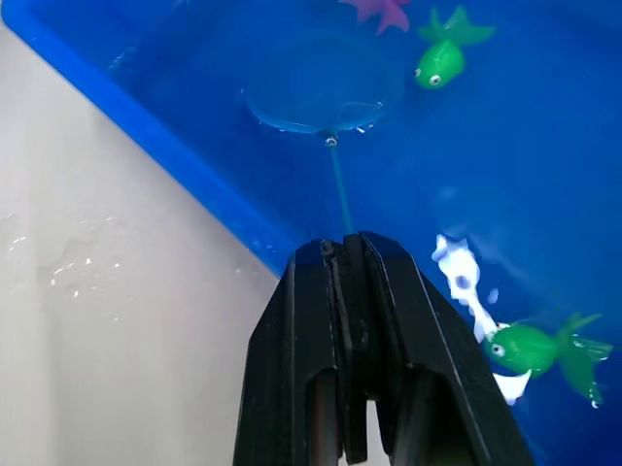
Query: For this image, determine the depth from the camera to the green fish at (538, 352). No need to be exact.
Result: ~128 mm
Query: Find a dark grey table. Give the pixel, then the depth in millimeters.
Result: not in frame
